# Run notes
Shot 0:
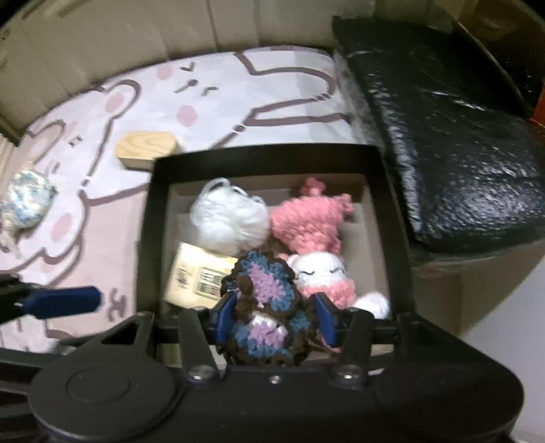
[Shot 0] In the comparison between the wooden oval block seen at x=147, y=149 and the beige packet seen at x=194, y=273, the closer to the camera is the beige packet.
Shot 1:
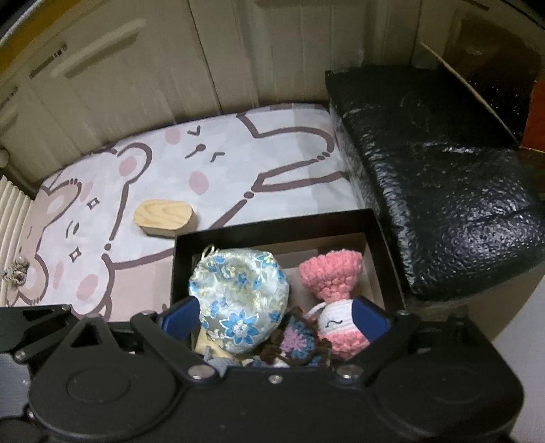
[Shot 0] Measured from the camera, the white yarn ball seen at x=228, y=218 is 195 mm away.
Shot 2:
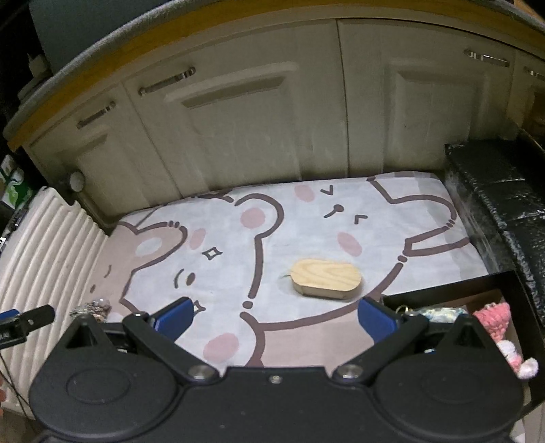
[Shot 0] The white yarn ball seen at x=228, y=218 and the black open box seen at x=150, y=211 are 66 mm apart.
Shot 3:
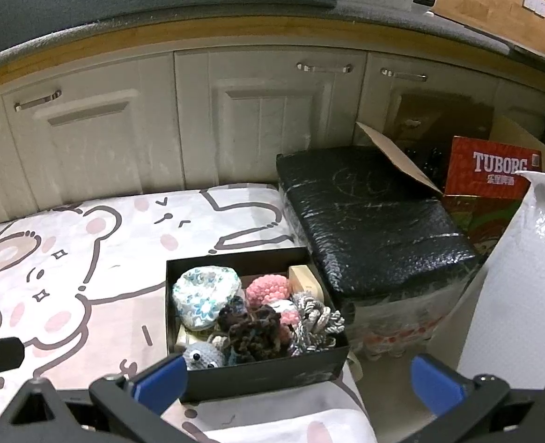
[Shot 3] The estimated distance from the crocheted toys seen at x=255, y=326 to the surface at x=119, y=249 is 330 mm.
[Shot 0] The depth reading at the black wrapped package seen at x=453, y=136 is 184 mm.
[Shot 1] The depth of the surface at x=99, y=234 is 331 mm.
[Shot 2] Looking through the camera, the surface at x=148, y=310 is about 356 mm away.
